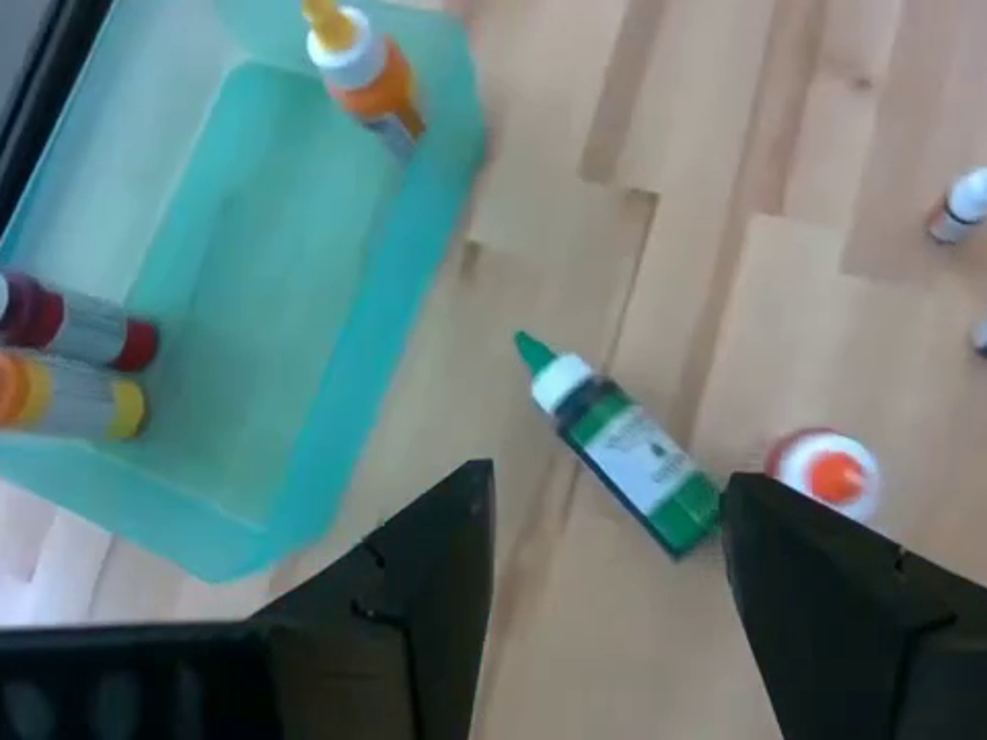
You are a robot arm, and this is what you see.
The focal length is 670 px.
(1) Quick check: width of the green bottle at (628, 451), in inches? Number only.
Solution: 1.2
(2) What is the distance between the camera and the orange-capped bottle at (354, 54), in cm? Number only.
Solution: 25.2
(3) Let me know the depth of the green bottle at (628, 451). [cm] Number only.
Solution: 26.9
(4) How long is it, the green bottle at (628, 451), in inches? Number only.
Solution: 4.7
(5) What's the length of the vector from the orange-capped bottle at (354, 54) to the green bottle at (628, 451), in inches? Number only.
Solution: 7.3
